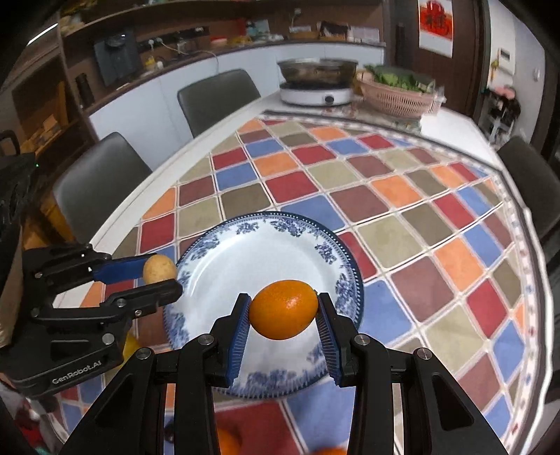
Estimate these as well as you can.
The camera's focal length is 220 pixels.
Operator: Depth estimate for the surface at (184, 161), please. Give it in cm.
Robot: 43.5 cm
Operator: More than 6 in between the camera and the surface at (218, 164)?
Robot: yes
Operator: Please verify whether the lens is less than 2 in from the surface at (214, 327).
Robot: no
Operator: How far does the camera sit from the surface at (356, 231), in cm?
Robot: 26.2 cm
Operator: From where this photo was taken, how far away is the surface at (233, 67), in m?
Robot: 1.022 m
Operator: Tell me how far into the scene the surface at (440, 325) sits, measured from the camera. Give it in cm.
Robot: 17.4 cm
